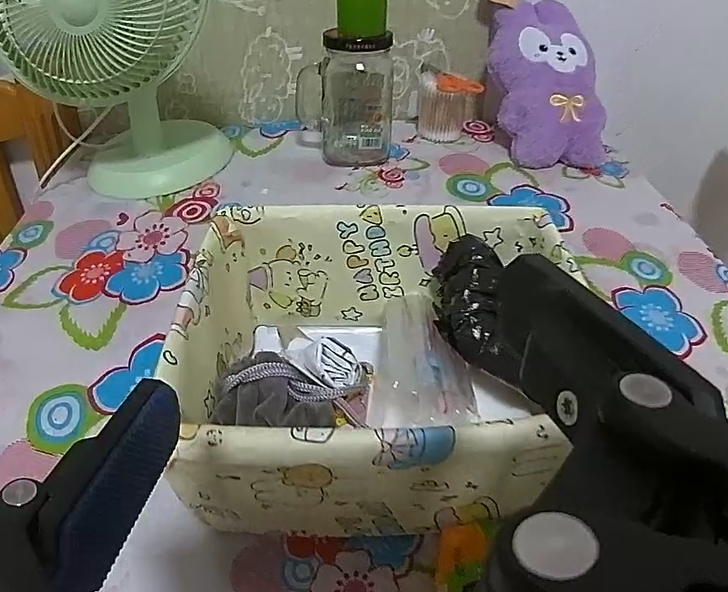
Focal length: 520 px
What is the depth value of the grey drawstring pouch near (269, 396), in mm? Format: JSON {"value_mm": 224}
What's the camera's distance to the green desk fan near (101, 23), in mm? Format: JSON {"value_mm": 335}
distance from camera to the purple plush bunny near (550, 86), in mm? Format: JSON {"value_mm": 512}
How far is the cotton-swab box near (445, 107) from me, looking through this camera, in mm? Format: JSON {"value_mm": 562}
When you look at this picture and think about how far things are from the camera, which would you say is nearer, the crumpled black bag near (466, 304) or the spot at pixel (120, 81)? Format: JSON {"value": "crumpled black bag near (466, 304)"}
I want to know how far the spot at pixel (16, 391) is from the camera. Give it in mm. Format: JSON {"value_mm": 293}
What is the depth value of the pale yellow cartoon fabric basket near (378, 480), in mm? Format: JSON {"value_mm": 189}
Where along the depth axis is the spot at pixel (568, 125), counting from the camera, in mm? Format: JSON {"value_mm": 518}
